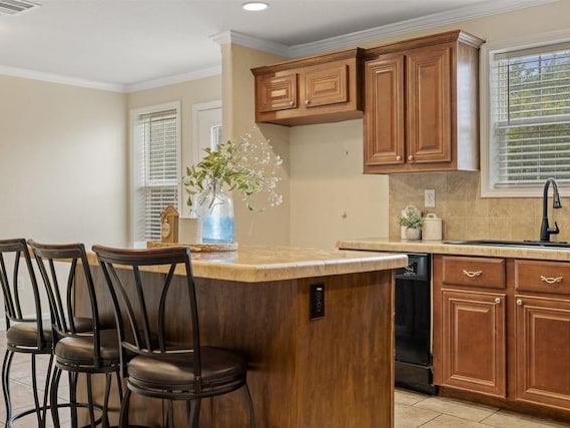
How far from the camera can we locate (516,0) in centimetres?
393

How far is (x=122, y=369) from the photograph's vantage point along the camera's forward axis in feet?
7.34

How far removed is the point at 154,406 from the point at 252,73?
9.71ft

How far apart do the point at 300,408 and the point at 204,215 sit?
1013mm

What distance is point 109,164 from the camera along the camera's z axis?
6.81 m

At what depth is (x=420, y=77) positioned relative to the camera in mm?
4057

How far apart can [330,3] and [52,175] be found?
140 inches

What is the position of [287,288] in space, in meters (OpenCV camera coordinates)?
(0.01, 0.25, 2.13)

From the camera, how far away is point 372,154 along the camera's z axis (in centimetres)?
434

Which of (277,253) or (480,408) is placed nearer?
(277,253)

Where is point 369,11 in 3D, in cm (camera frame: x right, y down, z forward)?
(57, -137, 426)

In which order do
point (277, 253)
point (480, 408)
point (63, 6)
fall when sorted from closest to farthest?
point (277, 253) < point (480, 408) < point (63, 6)

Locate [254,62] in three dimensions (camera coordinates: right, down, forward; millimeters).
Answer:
(-239, -1202, 5002)

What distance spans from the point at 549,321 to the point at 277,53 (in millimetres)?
3041

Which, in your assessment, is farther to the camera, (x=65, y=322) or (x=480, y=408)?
(x=480, y=408)

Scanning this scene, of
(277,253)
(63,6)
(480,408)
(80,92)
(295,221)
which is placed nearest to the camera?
(277,253)

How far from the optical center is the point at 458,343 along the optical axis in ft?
11.8

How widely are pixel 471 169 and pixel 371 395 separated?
2.12 meters

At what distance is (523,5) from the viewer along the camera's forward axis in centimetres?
393

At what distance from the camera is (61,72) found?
619cm

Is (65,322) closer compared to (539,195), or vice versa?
(65,322)

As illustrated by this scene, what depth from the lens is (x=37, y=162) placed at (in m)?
6.21

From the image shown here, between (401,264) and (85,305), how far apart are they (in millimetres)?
1667
